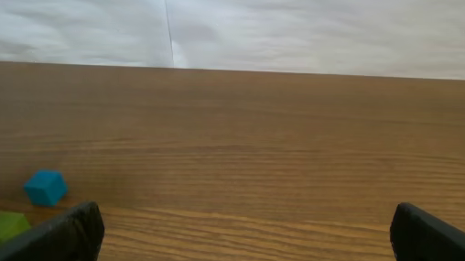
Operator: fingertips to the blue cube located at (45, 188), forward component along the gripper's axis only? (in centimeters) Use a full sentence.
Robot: To be level with the blue cube located at (45, 188), the gripper must still advance 16.9 cm.
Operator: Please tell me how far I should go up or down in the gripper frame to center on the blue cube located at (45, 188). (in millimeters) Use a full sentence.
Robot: The up/down offset of the blue cube located at (45, 188) from the tool axis, in the gripper frame, is 134 mm down.
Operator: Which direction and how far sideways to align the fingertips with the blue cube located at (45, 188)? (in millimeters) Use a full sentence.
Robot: To be in line with the blue cube located at (45, 188), the fingertips should slide 216 mm to the left.
